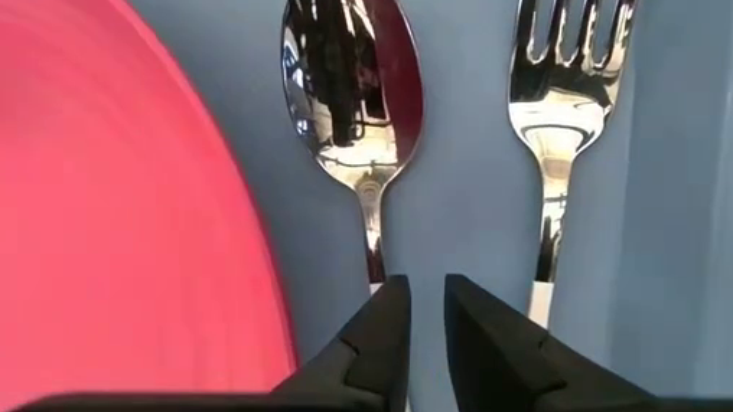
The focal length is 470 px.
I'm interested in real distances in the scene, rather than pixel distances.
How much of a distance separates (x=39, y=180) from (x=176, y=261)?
4.9cm

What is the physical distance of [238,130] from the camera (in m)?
0.127

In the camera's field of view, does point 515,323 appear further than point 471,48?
No

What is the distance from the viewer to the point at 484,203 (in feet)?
0.377

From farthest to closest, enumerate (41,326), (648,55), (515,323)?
(41,326)
(648,55)
(515,323)

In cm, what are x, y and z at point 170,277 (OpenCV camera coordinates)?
(-5.3, 2.0, 12.9)

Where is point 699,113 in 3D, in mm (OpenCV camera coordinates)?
(65, -18, 88)

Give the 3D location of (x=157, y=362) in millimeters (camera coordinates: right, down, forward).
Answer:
(-59, 44, 133)

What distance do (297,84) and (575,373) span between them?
84mm

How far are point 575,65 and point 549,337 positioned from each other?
65 mm

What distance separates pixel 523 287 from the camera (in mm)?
114

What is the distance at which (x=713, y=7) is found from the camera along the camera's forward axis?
0.280 feet

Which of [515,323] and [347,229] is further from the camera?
[347,229]

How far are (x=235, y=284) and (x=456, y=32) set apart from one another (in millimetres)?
84

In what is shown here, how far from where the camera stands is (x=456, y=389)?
9.2 centimetres

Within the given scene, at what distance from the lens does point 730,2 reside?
0.271 ft

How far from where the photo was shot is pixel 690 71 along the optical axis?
3.53 inches

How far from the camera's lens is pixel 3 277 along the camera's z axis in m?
0.141

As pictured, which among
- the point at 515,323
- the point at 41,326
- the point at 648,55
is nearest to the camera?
the point at 515,323

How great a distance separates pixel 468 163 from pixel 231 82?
0.066 metres

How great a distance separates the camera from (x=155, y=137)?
0.403ft

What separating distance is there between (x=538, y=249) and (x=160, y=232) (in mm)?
99

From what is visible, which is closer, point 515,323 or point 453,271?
point 515,323
